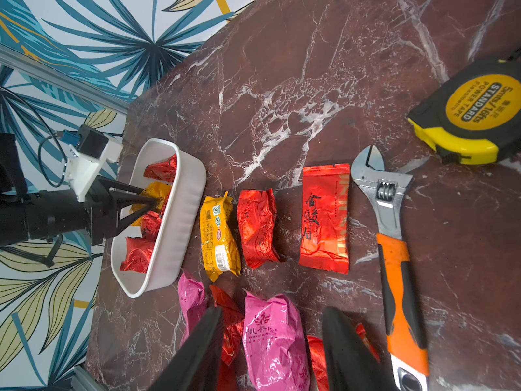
**How far in front of the end effector tip, along its axis, is the orange handle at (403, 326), in centimeters? Tell me briefly.**
About 5.4 cm along the axis.

**Is the orange-handled wrench located on the left relative to the gripper in this image? (Y/N)**
N

**whats the distance gripper tips -> the small red tea bag at (140, 246)
In centimeters, please. Tell me briefly.**
About 37.8 cm from the small red tea bag at (140, 246).

**If I want the fingers aimed exactly at the orange handle, how do I shift them without going forward, in centimeters? Answer in a sentence.**
Move 10.8 cm right and 8.5 cm down.

**How much farther forward along the approach axis is the orange-handled wrench than the fingertips, in centimeters? Tell me briefly.**
Something like 13.3 cm.

